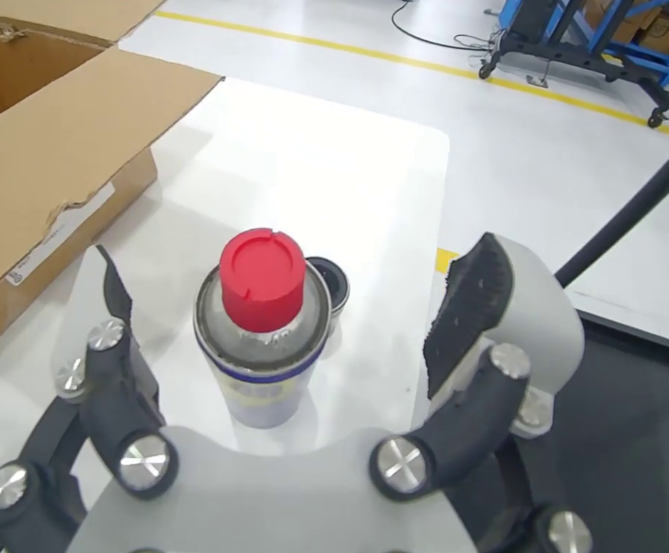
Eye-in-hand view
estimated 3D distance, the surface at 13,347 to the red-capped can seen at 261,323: 0.290 metres
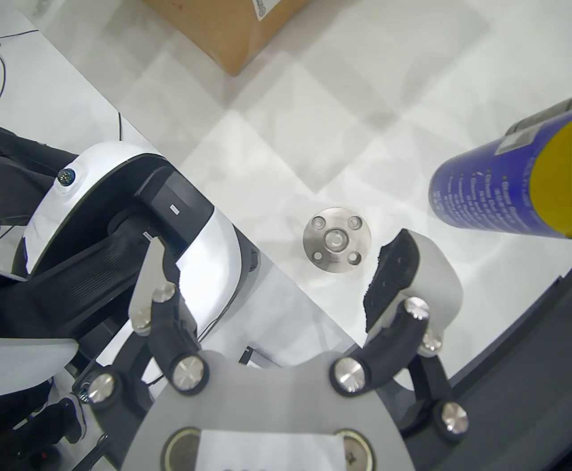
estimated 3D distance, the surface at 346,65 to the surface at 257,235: 0.183 metres
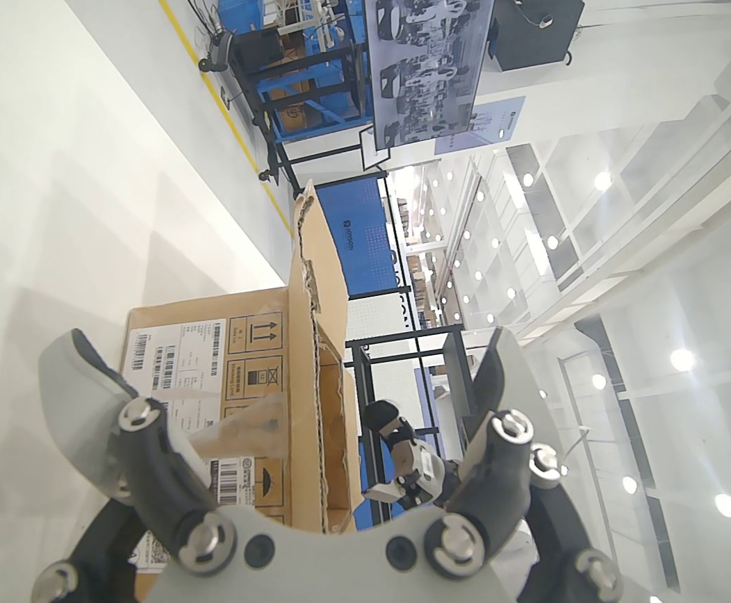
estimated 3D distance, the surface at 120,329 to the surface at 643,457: 6.238 metres
